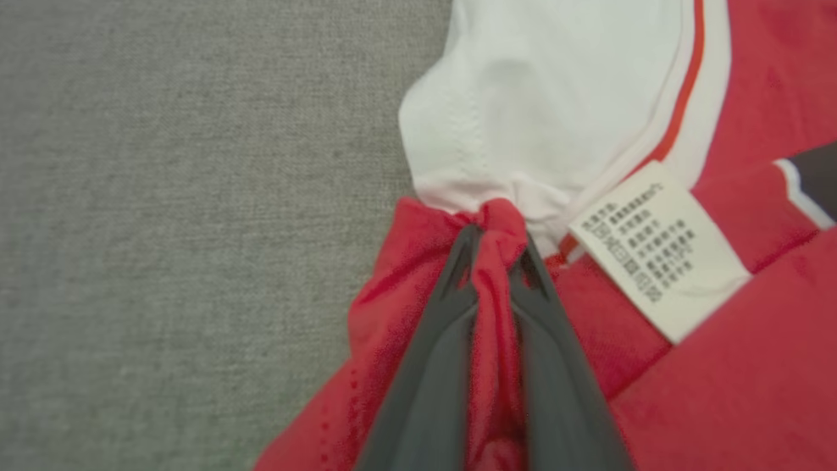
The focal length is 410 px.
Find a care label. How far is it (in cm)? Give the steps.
Position in the image: (649, 235)
Edge pixels: (611, 191), (716, 308)
Size in the image = √((716 − 611)² + (308 − 191)²) = 157 px
True size ≈ 3.4 cm
Depth = focal length × true size ÷ size in the image = 410 × 3.4 ÷ 157 = 8.9 cm
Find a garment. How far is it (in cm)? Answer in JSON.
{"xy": [687, 58], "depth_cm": 13.3}
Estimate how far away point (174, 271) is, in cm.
9.4
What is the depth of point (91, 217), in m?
0.098
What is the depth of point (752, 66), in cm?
13.4
